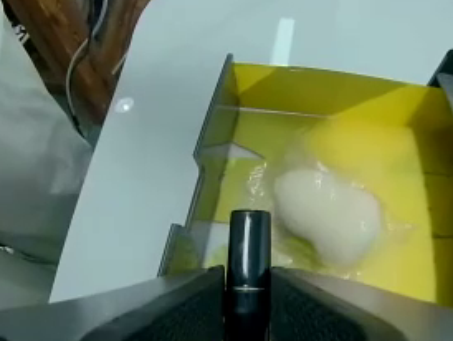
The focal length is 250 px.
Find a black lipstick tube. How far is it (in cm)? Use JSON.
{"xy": [248, 247], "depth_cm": 11.7}
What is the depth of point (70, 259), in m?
0.141
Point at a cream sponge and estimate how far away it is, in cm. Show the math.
Location: (326, 209)
Edge pixels: (284, 172), (372, 249)
Span in the image = sqrt((372 - 284)^2 + (249 - 172)^2) = 117 px
True span ≈ 5.7 cm
Distance = focal length * true span / span in the image = 250 * 5.7 / 117 = 12.2 cm
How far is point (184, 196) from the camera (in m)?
0.166
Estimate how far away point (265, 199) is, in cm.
16.0
